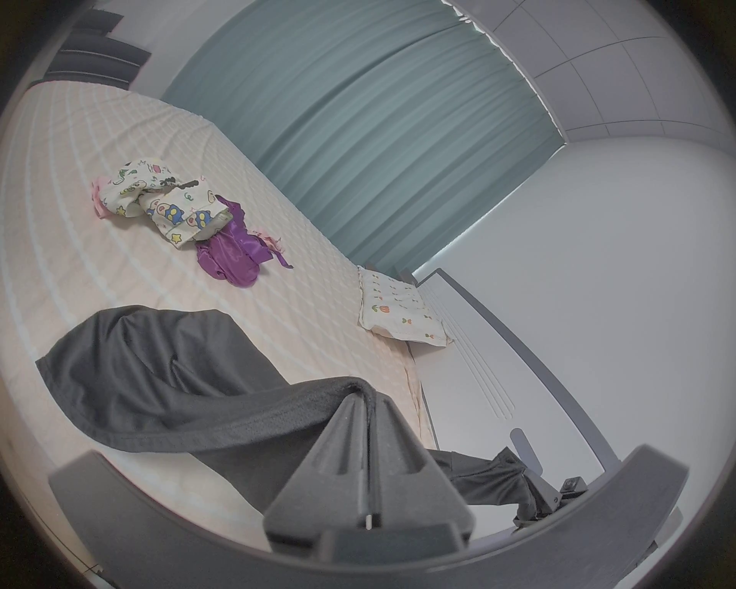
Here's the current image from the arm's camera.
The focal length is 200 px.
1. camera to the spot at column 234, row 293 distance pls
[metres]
0.381 m
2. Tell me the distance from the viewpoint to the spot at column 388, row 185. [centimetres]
146.9 cm
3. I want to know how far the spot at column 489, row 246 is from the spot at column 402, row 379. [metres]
1.035 m
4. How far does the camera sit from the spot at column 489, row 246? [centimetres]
117.8 cm
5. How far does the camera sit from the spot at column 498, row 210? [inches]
55.7 in
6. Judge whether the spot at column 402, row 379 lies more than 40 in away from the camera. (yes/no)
no
